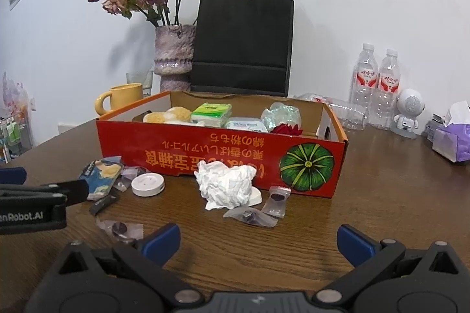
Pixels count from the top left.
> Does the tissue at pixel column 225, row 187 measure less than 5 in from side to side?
yes
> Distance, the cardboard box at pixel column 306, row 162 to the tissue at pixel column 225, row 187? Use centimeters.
Just about 9.0 cm.
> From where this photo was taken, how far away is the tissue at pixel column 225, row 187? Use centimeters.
The tissue at pixel column 225, row 187 sits about 24.2 cm away.
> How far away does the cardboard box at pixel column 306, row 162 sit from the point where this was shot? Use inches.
The camera is 10.1 in from the cardboard box at pixel column 306, row 162.
